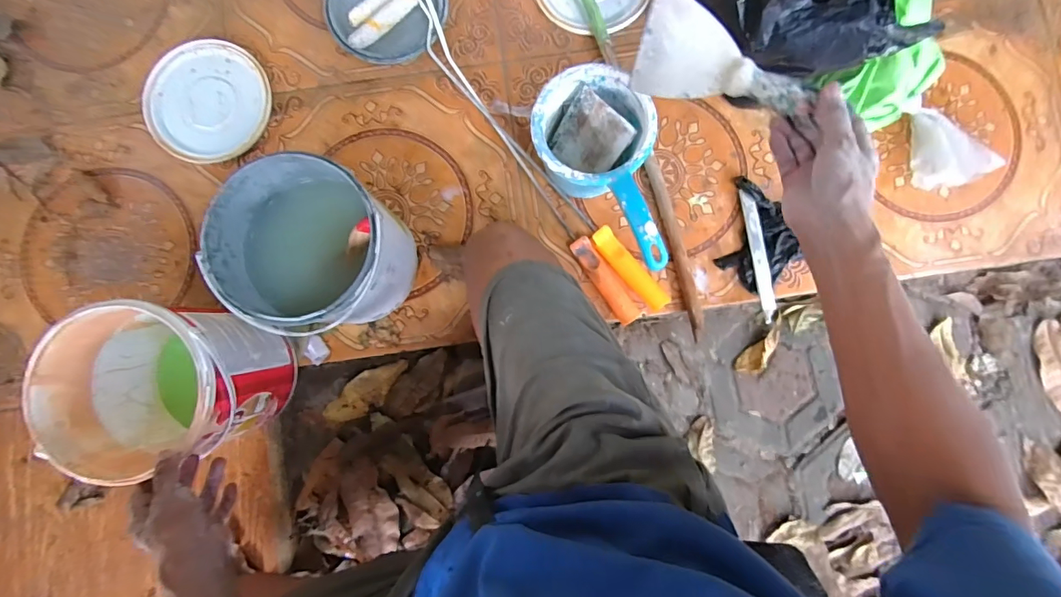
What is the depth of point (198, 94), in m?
0.646
